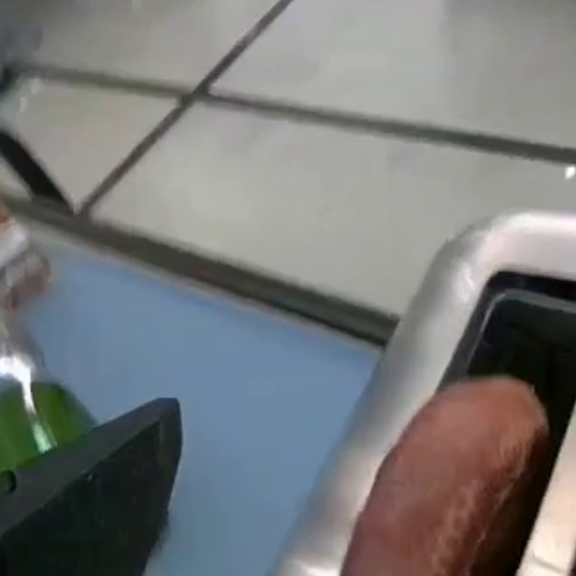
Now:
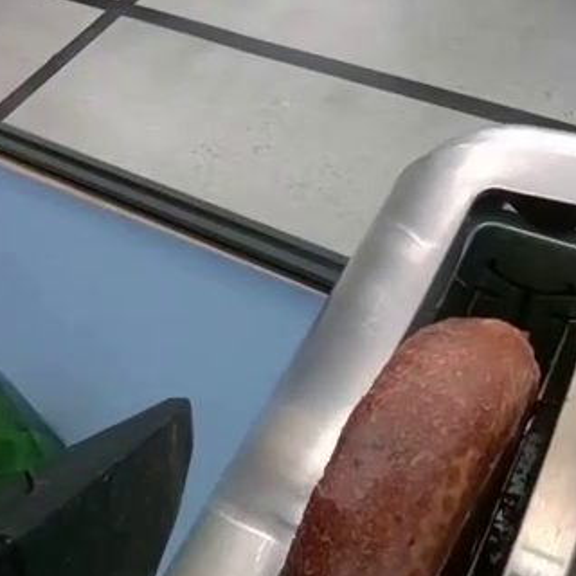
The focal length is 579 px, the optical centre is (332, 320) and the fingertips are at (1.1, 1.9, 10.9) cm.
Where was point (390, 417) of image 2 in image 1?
[412, 458]
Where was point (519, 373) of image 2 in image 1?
[517, 422]
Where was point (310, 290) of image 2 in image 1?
[375, 351]
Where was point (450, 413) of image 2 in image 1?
[456, 453]
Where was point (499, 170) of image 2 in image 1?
[509, 251]
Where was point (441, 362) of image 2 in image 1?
[450, 415]
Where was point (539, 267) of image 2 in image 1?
[554, 328]
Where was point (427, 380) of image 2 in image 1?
[439, 429]
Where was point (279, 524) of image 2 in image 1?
[336, 561]
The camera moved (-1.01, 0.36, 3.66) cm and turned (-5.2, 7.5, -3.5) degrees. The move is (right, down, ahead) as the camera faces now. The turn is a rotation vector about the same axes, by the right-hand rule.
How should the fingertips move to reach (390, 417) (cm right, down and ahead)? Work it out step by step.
Same point in image 1: (412, 458)
Lens distortion: small
With the camera's turn undone = (412, 458) rotated by (5.2, -7.5, 3.5) degrees = (328, 405)
Disparity in x = 328 − 390 = -62 px
Pixels from centre = 328 − 332 = -4 px
Depth = (focal length × move right − pixels from centre × move ahead) / disparity = (579 × (-1.01) − (-4) × 3.66) / (-62) = (-584.79 − (-14.64)) / (-62) = -570.15 / (-62) = 9.2 cm
Right of the camera = (x − centre x) × depth / focal length = (390 − 332) × 9.2 / 579 = 0.9 cm
Down from the camera = (y − centre y) × depth / focal length = (417 − 320) × 9.2 / 579 = 1.5 cm
From the fingertips = (right, down, depth) − fingertips = (0.9, 1.5, 9.2) − (1.1, 1.9, 10.9) = (-0.2, -0.4, -1.7) cm
If I closed now, would that point be between the fingertips? yes
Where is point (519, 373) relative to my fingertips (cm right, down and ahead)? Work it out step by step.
Same point in image 1: (517, 422)
Lens distortion: small
With the camera's turn undone = (517, 422) rotated by (5.2, -7.5, 3.5) degrees = (430, 374)
Disparity in x = 430 − 519 = -89 px
Pixels from centre = 430 − 332 = 98 px
Depth = (focal length × move right − pixels from centre × move ahead) / disparity = (579 × (-1.01) − 98 × 3.66) / (-89) = (-584.79 − 358.68) / (-89) = -943.47 / (-89) = 10.6 cm
Right of the camera = (x − centre x) × depth / focal length = (519 − 332) × 10.6 / 579 = 3.4 cm
Down from the camera = (y − centre y) × depth / focal length = (373 − 320) × 10.6 / 579 = 1.0 cm
From the fingertips = (right, down, depth) − fingertips = (3.4, 1.0, 10.6) − (1.1, 1.9, 10.9) = (2.3, -0.9, -0.3) cm
If I closed now, would that point be between the fingertips? maybe
